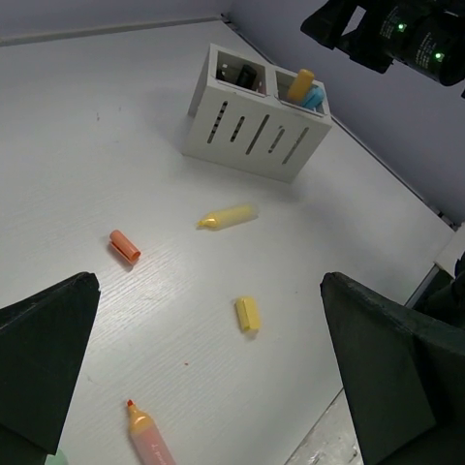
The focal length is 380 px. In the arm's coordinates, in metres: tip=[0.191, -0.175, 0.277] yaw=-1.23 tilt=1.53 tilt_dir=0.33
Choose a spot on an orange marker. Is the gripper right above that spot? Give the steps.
Orange marker: pixel (153, 450)
Where the gripper would land: (124, 419)
Gap right in the picture ≈ 0.029 m
Gap up in the picture ≈ -0.025 m
Picture right, in the arm's axes = (cos(yaw), sin(yaw)) = (cos(-1.23), sin(-1.23)) = (0.334, -0.942)
Picture up, in the arm's axes = (-sin(yaw), cos(yaw)) = (0.942, 0.334)
Move = gap right × picture right + gap up × picture up = 0.029 × (0.334, -0.942) + (-0.025) × (0.942, 0.334) = (-0.014, -0.036) m
New position = tip + move = (0.191, -0.175) + (-0.014, -0.036) = (0.177, -0.211) m
Distance to move = √((-0.014)² + (-0.036)²) = 0.039 m
Lined up (within 0.02 m)? 0.039 ≥ 0.02, so no
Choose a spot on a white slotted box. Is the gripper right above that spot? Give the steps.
White slotted box: pixel (245, 130)
Where the gripper would land: (124, 419)
Gap right in the picture ≈ 0.105 m
Gap up in the picture ≈ 0.373 m
Picture right, in the arm's axes = (cos(yaw), sin(yaw)) = (cos(-1.23), sin(-1.23)) = (0.334, -0.942)
Picture up, in the arm's axes = (-sin(yaw), cos(yaw)) = (0.942, 0.334)
Move = gap right × picture right + gap up × picture up = 0.105 × (0.334, -0.942) + 0.373 × (0.942, 0.334) = (0.386, 0.026) m
New position = tip + move = (0.191, -0.175) + (0.386, 0.026) = (0.577, -0.149) m
Distance to move = √(0.386² + 0.026²) = 0.387 m
Lined up (within 0.02 m)? 0.387 ≥ 0.02, so no
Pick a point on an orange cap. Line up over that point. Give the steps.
Orange cap: pixel (125, 247)
Where the gripper would land: (124, 419)
Gap right in the picture ≈ -0.029 m
Gap up in the picture ≈ 0.179 m
Picture right, in the arm's axes = (cos(yaw), sin(yaw)) = (cos(-1.23), sin(-1.23)) = (0.334, -0.942)
Picture up, in the arm's axes = (-sin(yaw), cos(yaw)) = (0.942, 0.334)
Move = gap right × picture right + gap up × picture up = -0.029 × (0.334, -0.942) + 0.179 × (0.942, 0.334) = (0.159, 0.087) m
New position = tip + move = (0.191, -0.175) + (0.159, 0.087) = (0.350, -0.088) m
Distance to move = √(0.159² + 0.087²) = 0.181 m
Lined up before the move (within 0.02 m)? 0.181 ≥ 0.02, so no
